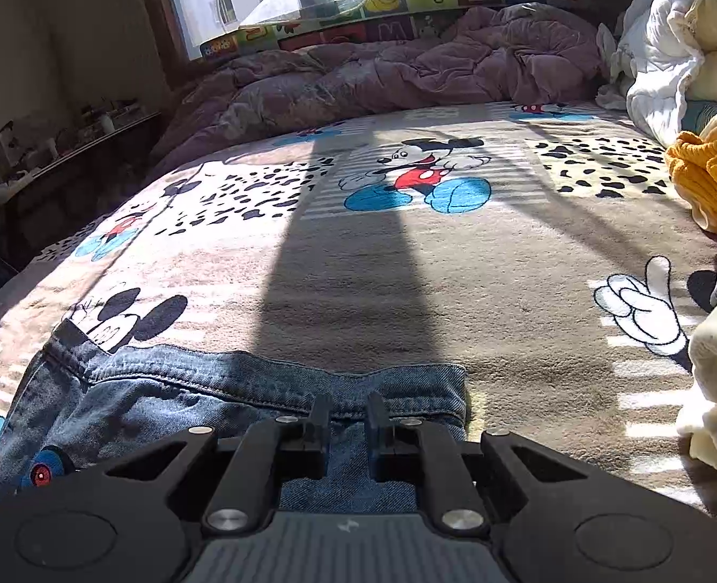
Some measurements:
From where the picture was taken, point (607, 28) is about 90 cm away.
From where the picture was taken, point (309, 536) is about 5 cm away.
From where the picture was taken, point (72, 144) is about 146 cm away.
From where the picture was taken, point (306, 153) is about 82 cm away.
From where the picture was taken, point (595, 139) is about 58 cm away.
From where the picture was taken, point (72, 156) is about 118 cm away.
